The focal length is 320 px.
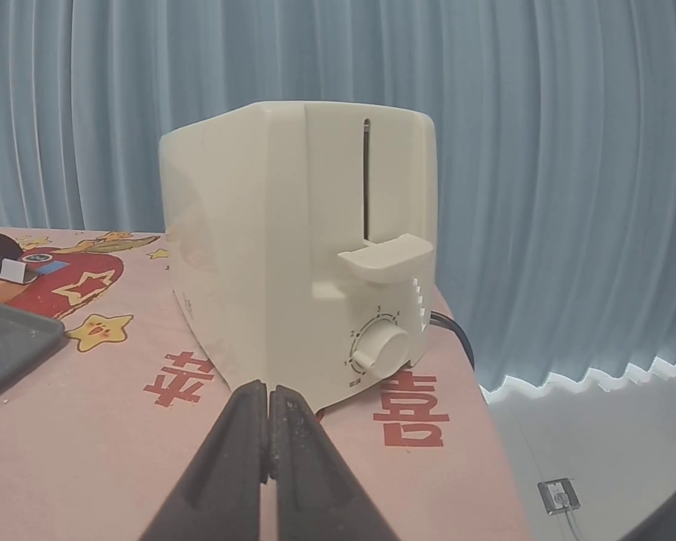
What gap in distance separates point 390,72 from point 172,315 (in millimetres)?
892

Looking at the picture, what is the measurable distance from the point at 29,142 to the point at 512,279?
1.978 metres

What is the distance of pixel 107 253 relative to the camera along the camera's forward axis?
386 millimetres

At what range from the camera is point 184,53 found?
0.776 meters

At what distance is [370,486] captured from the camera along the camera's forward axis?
0.136m

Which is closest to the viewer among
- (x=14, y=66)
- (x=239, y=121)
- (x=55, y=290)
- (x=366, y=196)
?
(x=239, y=121)

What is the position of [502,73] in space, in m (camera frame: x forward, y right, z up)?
(0.795, 0.509, 0.552)

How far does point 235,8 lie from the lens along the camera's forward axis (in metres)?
0.727

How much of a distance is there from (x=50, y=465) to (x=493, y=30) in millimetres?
1181

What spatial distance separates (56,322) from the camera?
0.196 meters

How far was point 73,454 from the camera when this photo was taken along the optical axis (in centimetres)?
11.8

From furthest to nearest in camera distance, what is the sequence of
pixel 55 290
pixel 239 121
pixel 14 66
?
pixel 14 66, pixel 55 290, pixel 239 121

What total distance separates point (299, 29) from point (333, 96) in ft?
0.753

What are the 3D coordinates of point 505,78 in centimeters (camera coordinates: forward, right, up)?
(80.1, 51.8, 53.7)

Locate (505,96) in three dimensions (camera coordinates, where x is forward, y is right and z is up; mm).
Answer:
(823, 516, 487)

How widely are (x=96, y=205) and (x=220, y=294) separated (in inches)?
46.85

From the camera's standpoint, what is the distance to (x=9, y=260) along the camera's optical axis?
0.871ft

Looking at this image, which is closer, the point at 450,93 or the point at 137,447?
the point at 137,447

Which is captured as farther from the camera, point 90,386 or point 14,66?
point 14,66

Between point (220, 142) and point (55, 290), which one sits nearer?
point (220, 142)

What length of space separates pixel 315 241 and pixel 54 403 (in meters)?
0.189

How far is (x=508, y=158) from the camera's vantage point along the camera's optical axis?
2.935ft

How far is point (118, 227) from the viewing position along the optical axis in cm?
102.3
